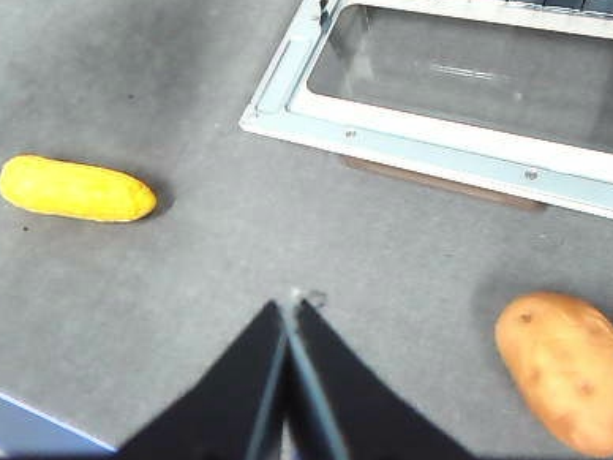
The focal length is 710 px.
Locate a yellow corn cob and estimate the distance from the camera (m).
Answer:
(76, 190), 0.522 m

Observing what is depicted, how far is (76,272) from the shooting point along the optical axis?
542mm

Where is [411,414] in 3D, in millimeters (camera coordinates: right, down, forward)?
(13, 23, 92)

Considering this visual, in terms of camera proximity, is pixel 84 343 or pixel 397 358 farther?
pixel 84 343

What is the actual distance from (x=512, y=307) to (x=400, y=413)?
34.2 cm

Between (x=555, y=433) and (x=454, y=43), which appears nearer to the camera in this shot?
(x=555, y=433)

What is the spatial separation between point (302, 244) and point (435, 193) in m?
0.10

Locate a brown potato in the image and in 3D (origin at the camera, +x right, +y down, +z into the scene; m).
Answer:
(571, 372), at (0.137, 0.073, 0.381)

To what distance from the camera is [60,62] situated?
2.080 feet

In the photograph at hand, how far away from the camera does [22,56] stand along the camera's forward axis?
25.51 inches

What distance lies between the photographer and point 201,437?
3.31 inches

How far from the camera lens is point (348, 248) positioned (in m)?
0.50

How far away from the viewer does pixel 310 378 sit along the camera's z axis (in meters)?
0.10

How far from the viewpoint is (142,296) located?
0.52 meters

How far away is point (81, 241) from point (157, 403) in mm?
146

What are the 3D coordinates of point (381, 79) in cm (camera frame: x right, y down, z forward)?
(5.9, -11.7, 55.0)

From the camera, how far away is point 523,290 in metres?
0.46

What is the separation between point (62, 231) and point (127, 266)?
6.9 cm

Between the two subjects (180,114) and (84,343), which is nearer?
(84,343)
